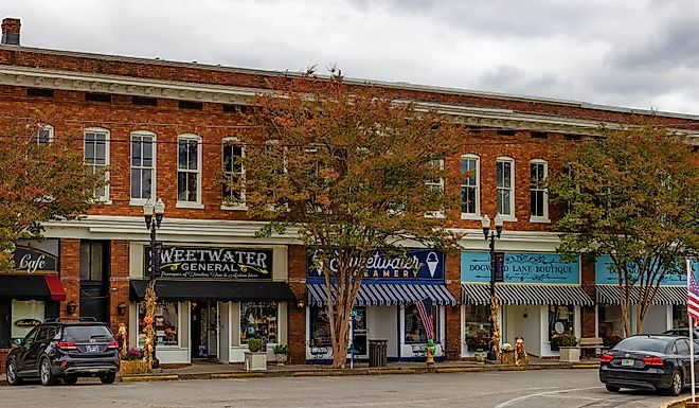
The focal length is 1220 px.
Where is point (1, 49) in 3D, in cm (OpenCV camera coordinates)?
(-1021, -454, 3566)

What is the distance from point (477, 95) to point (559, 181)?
435 centimetres

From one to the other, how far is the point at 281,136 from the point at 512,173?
1079 centimetres

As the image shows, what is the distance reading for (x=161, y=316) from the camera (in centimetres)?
3769

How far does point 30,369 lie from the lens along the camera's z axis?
95.3ft

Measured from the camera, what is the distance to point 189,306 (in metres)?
38.2

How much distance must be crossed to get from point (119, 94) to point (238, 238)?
5845 mm

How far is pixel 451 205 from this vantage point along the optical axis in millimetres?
37062

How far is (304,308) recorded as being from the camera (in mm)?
39625

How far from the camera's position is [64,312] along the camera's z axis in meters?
35.8

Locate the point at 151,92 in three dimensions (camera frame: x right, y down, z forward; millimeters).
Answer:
(-6048, -3405, 37219)

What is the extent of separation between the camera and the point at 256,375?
34.2 metres

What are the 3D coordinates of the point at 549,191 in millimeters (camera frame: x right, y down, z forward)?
(7324, -466, 44594)

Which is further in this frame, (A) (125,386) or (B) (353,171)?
(B) (353,171)

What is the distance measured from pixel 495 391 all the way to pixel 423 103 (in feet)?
54.2

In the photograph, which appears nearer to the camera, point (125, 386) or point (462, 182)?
point (125, 386)

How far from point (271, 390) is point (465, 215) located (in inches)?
686

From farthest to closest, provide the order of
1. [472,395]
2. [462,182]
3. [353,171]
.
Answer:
[462,182], [353,171], [472,395]

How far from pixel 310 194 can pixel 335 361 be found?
17.2 feet

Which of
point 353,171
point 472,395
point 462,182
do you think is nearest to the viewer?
point 472,395

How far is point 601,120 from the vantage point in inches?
1836

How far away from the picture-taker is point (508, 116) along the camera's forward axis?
43375mm

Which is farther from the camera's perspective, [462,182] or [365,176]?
[462,182]
